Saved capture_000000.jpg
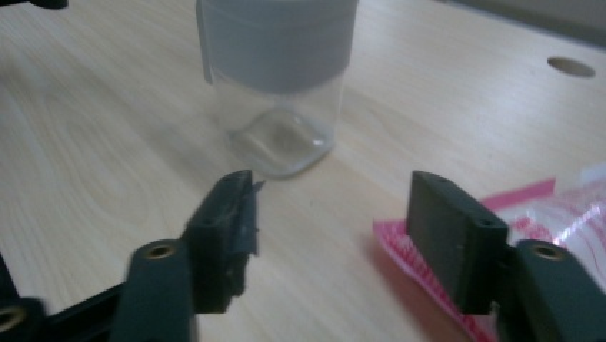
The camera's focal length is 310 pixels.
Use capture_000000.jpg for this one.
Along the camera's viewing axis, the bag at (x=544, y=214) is 0.135 m out.
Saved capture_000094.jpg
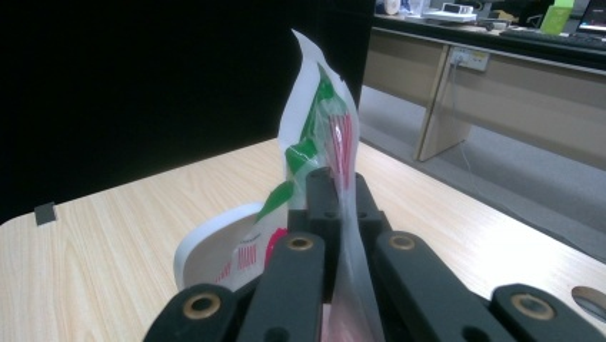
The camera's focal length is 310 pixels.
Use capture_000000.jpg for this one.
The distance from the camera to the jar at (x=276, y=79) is 0.156 m.
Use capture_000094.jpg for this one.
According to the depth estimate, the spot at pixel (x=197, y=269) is 0.173 m from the camera.
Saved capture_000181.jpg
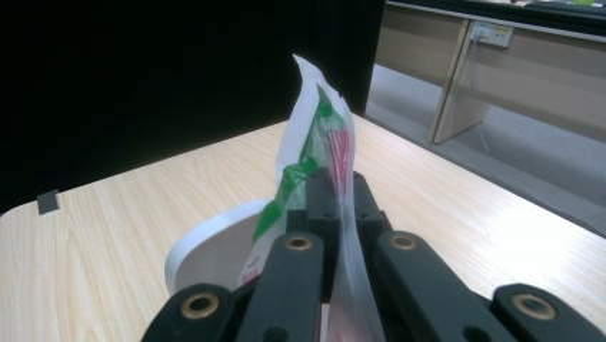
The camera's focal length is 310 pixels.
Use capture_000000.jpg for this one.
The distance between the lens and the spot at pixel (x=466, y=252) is 0.070 m.
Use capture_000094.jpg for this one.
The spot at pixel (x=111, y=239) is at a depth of 0.395 m.
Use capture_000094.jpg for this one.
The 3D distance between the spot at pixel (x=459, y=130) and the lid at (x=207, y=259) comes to 2.100 m.
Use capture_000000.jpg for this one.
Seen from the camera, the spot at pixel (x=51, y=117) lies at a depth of 0.247 m.
